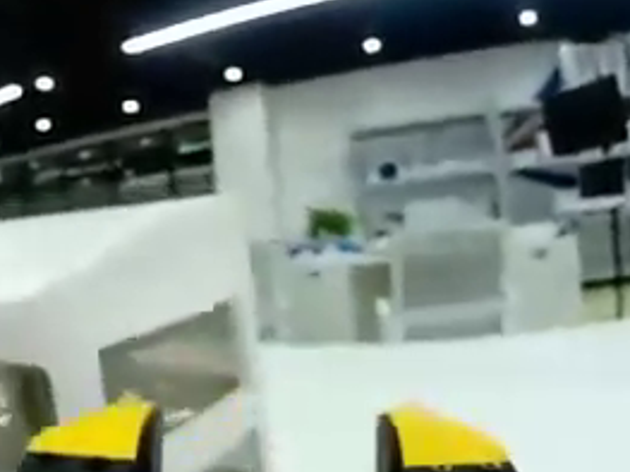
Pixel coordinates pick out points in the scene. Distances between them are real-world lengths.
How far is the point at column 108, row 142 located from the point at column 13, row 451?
roughly 5.64m
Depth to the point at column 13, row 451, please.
roughly 0.15m
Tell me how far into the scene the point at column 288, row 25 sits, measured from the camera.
roughly 4.24m
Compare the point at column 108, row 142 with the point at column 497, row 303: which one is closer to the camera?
the point at column 497, row 303
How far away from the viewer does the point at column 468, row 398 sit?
roughly 0.59m
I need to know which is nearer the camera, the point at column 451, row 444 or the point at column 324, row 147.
the point at column 451, row 444
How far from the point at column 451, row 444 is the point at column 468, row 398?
roughly 0.54m
